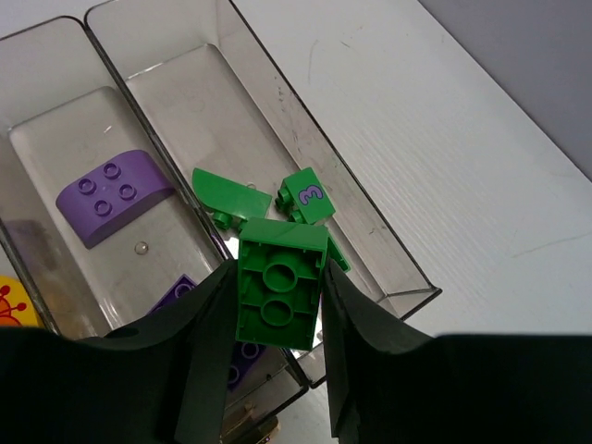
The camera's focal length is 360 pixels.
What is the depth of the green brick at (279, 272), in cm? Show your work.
Physical size ≈ 4.9 cm
Edges: (270, 344), (287, 222)
Size in the image = √((287 - 270)² + (344 - 222)²) = 123 px
Distance from the camera = focal length × physical size / size in the image = 360 × 4.9 / 123 = 14.3 cm
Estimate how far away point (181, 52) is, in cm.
25.9
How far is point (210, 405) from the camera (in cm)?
9.6
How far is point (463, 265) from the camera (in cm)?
25.5
